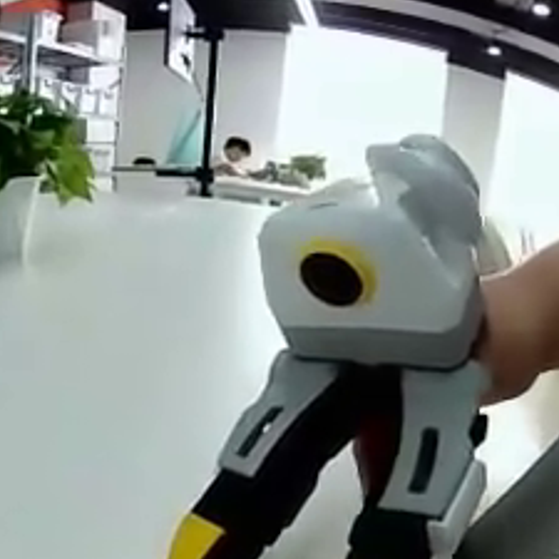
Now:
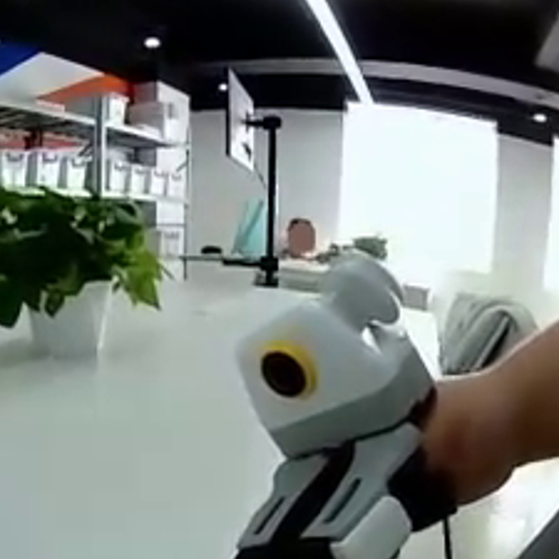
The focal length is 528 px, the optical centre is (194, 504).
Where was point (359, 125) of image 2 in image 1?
[302, 47]
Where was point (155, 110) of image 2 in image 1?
[89, 28]
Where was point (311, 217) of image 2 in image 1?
[248, 135]
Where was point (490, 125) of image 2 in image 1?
[441, 54]
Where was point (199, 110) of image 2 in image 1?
[136, 29]
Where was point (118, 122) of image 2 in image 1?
[49, 40]
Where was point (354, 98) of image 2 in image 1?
[299, 21]
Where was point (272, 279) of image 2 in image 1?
[206, 191]
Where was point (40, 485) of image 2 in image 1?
out of view
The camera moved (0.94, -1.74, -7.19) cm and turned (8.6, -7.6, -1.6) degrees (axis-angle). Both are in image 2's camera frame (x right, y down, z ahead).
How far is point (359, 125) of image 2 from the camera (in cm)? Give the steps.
Same point in image 1: (302, 47)
Lens distortion: too large to triangulate
Depth by eye ≈ 400.7 cm
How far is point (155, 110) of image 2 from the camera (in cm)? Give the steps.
Same point in image 1: (89, 28)
Lens distortion: too large to triangulate
Depth by eye ≈ 336.0 cm
